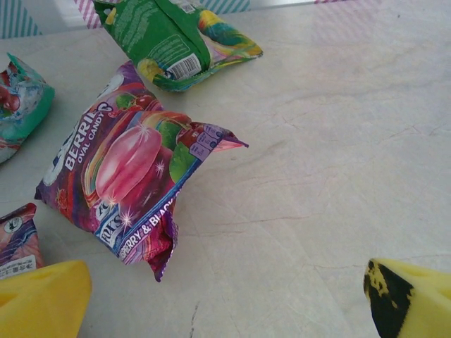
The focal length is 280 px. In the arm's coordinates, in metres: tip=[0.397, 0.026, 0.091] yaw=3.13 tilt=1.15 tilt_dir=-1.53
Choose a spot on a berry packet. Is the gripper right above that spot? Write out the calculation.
Berry packet: at (115, 177)
Where the gripper would land: (244, 322)
Error right in the image ~ -0.067 m
Error up in the image ~ 0.066 m
Image right, in the arm's axes = (cos(yaw), sin(yaw)) = (cos(3.13), sin(3.13)) = (-1.000, 0.012)
Image up, in the arm's axes = (-sin(yaw), cos(yaw)) = (-0.012, -1.000)
Move = error right * image right + error up * image up = -0.067 * (-1.000, 0.012) + 0.066 * (-0.012, -1.000) = (0.066, -0.067) m
Target = tip + move = (0.397, 0.026) + (0.066, -0.067) = (0.463, -0.041) m
Length of the move = sqrt(0.066**2 + (-0.067)**2) = 0.094 m
Lined up (within 0.02 m)? 0.094 >= 0.02, so no
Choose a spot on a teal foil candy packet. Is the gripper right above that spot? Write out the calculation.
Teal foil candy packet: at (27, 96)
Where the gripper would land: (244, 322)
Error right in the image ~ -0.181 m
Error up in the image ~ 0.176 m
Image right, in the arm's axes = (cos(yaw), sin(yaw)) = (cos(3.13), sin(3.13)) = (-1.000, 0.012)
Image up, in the arm's axes = (-sin(yaw), cos(yaw)) = (-0.012, -1.000)
Move = error right * image right + error up * image up = -0.181 * (-1.000, 0.012) + 0.176 * (-0.012, -1.000) = (0.179, -0.178) m
Target = tip + move = (0.397, 0.026) + (0.179, -0.178) = (0.576, -0.152) m
Length of the move = sqrt(0.179**2 + (-0.178)**2) = 0.252 m
Lined up (within 0.02 m)? 0.252 >= 0.02, so no
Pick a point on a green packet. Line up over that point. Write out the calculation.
Green packet: at (177, 42)
Where the gripper would land: (244, 322)
Error right in the image ~ -0.046 m
Error up in the image ~ 0.229 m
Image right, in the arm's axes = (cos(yaw), sin(yaw)) = (cos(3.13), sin(3.13)) = (-1.000, 0.012)
Image up, in the arm's axes = (-sin(yaw), cos(yaw)) = (-0.012, -1.000)
Move = error right * image right + error up * image up = -0.046 * (-1.000, 0.012) + 0.229 * (-0.012, -1.000) = (0.043, -0.230) m
Target = tip + move = (0.397, 0.026) + (0.043, -0.230) = (0.440, -0.204) m
Length of the move = sqrt(0.043**2 + (-0.230)**2) = 0.234 m
Lined up already (within 0.02 m)? 0.234 >= 0.02, so no
